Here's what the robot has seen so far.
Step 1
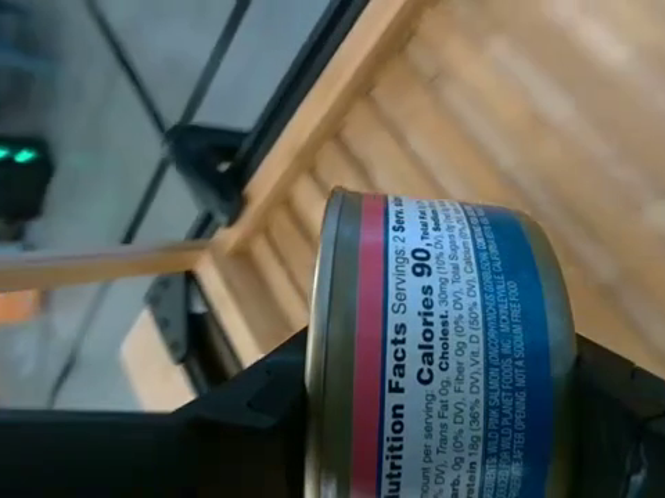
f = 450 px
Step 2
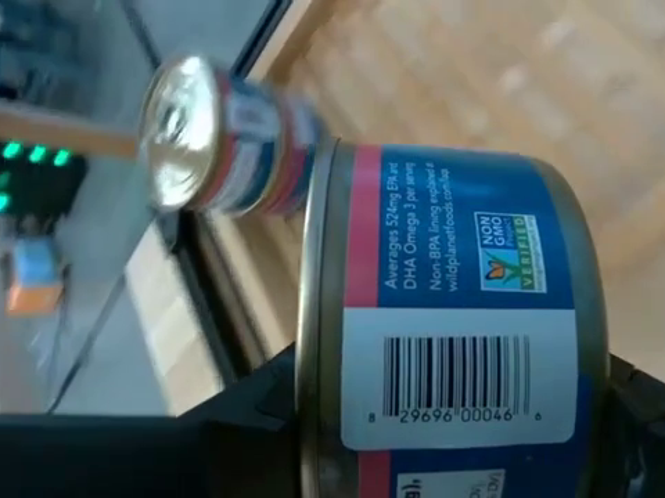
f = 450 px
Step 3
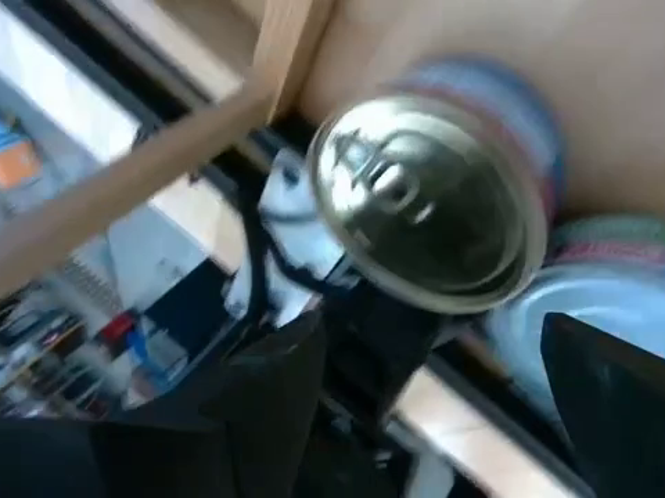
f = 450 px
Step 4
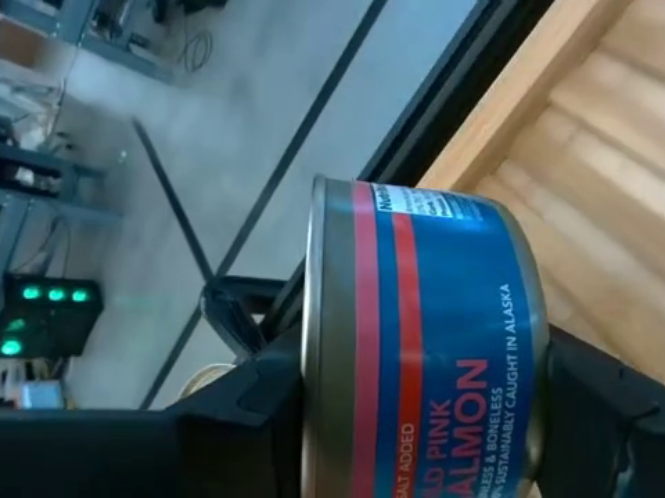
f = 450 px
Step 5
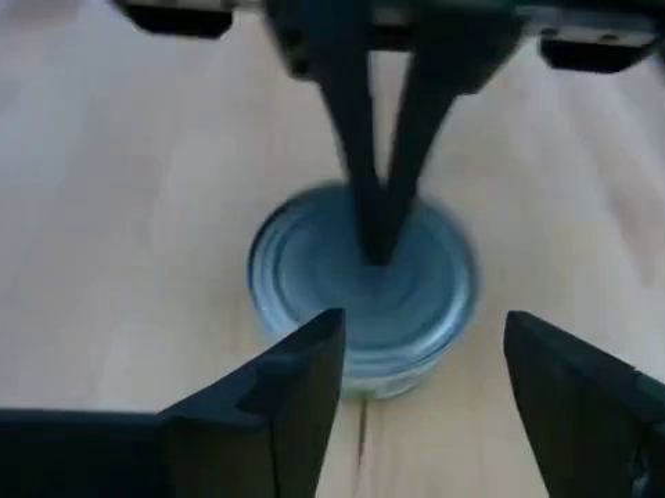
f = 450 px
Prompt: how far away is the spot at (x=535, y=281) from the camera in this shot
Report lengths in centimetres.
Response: Roughly 18.9 cm.

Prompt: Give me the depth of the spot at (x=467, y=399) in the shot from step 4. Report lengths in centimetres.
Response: Roughly 7.4 cm.

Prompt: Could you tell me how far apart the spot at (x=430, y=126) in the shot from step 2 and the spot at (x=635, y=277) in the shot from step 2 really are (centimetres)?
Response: Roughly 12.4 cm.

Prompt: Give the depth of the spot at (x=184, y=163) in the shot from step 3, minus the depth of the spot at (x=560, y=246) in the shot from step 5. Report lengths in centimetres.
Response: -2.7 cm.

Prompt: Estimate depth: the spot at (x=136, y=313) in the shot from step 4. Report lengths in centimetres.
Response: Roughly 246.0 cm.

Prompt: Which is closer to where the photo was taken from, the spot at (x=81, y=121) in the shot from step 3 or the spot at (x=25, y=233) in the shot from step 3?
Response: The spot at (x=25, y=233) in the shot from step 3.

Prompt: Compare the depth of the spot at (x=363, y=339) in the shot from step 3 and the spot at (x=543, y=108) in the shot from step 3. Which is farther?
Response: The spot at (x=363, y=339) in the shot from step 3.

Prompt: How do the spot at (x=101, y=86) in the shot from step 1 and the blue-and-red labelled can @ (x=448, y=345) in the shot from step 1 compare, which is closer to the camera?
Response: The blue-and-red labelled can @ (x=448, y=345) in the shot from step 1.

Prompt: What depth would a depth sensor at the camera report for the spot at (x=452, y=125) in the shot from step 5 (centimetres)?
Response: Roughly 24.5 cm.

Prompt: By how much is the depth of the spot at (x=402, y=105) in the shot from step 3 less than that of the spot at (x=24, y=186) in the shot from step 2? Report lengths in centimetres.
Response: 280.3 cm.

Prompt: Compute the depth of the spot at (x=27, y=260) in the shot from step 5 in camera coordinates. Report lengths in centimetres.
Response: Roughly 19.2 cm.

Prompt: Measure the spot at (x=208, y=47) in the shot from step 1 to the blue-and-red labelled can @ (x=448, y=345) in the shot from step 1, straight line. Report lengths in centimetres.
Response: Roughly 185.1 cm.

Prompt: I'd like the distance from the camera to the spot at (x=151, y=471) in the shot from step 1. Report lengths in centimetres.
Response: Roughly 3.8 cm.

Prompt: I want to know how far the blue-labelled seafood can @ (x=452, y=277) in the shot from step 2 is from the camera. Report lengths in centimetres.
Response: Roughly 6.7 cm.

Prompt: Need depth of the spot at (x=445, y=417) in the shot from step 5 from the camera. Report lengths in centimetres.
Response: Roughly 15.7 cm.

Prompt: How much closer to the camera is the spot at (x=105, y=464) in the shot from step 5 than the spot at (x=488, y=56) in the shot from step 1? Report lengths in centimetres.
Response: 14.1 cm.

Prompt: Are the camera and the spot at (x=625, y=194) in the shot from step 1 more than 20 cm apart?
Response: No.

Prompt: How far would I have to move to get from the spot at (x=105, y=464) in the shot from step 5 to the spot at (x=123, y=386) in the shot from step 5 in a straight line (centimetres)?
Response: Roughly 14.0 cm.

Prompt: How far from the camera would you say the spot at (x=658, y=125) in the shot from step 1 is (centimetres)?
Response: Roughly 14.0 cm.

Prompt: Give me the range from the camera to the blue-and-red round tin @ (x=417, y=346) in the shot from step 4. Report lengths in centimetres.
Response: Roughly 7.4 cm.

